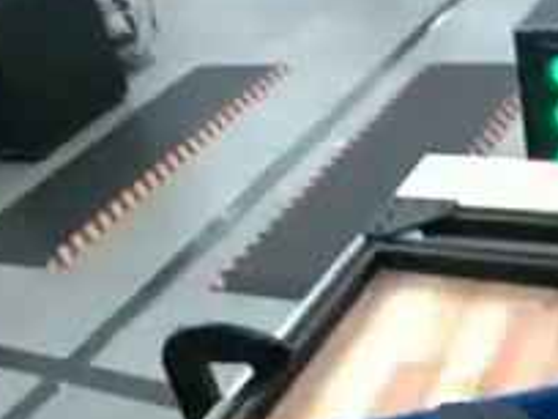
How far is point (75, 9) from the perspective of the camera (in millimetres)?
3502

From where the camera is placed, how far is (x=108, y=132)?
3.50m

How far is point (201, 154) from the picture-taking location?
312.8cm

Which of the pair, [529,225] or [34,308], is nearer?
[529,225]

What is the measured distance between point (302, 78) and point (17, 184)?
111.0 cm

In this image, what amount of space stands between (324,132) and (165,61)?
4.109ft

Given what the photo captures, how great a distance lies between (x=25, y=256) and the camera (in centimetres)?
279.9

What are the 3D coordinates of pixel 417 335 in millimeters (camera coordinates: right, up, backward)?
(99, -89, -618)

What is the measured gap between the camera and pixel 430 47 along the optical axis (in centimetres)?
344.1

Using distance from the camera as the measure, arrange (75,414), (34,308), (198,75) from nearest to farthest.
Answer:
(75,414), (34,308), (198,75)

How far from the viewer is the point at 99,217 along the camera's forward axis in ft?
9.52

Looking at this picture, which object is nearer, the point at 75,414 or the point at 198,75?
the point at 75,414

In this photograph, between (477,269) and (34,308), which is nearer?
(477,269)

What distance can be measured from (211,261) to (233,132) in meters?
0.82

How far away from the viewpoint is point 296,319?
648 millimetres

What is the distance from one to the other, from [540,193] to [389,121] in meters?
2.29

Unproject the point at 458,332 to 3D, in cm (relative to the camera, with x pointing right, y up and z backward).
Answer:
(12.6, -8.6, -60.8)

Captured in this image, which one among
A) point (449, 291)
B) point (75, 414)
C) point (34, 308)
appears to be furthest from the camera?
point (34, 308)

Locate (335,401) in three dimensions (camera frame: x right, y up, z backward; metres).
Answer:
(0.038, -0.127, -0.580)

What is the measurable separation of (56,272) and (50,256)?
0.362ft

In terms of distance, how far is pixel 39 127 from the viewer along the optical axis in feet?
11.13

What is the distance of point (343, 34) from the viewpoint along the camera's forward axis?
378.8 centimetres
